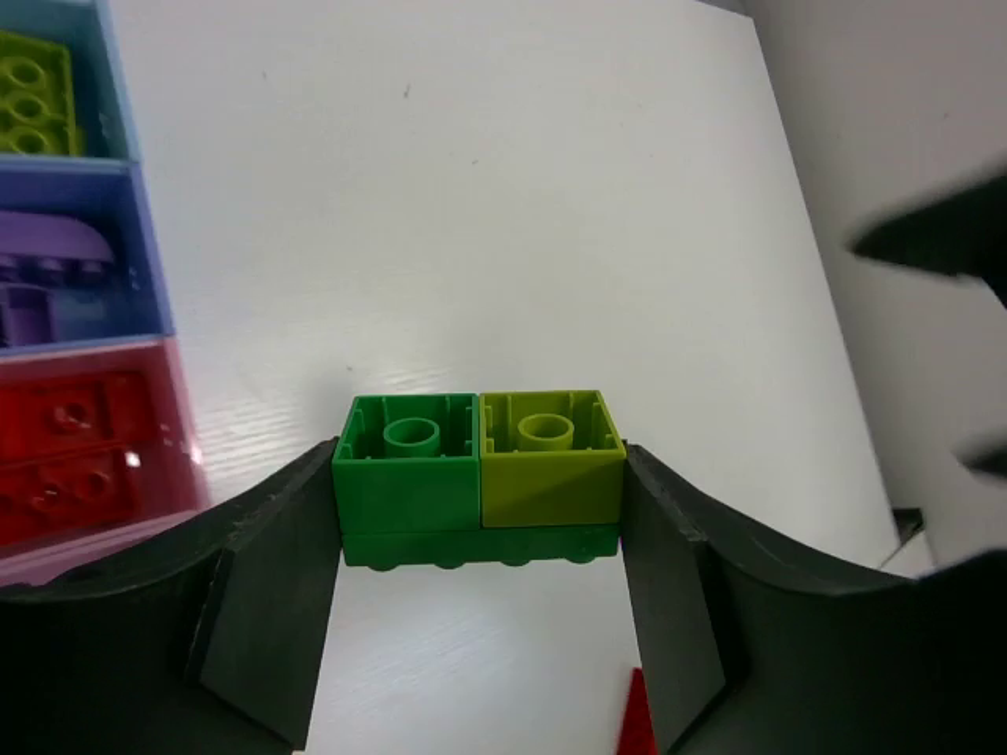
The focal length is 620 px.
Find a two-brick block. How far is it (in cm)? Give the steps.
Pixel: (449, 478)
Opposite edges: (477, 397), (481, 560)
Size in the image = √((481 - 477)² + (560 - 397)²) = 163 px
Real size ≈ 3.8 cm
Depth = focal length · real size / size in the image = 620 · 3.8 / 163 = 14.5 cm
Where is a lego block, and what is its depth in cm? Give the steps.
Pixel: (551, 455)
Opposite edges: (482, 460), (625, 457)
Size in the image = √((625 - 482)² + (460 - 457)²) = 143 px
Real size ≈ 3.1 cm
Depth = focal length · real size / size in the image = 620 · 3.1 / 143 = 13.4 cm
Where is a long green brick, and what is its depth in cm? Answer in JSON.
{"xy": [515, 546], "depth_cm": 14.1}
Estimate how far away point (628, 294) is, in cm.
54.1
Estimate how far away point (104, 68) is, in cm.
26.3
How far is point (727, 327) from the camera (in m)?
0.62
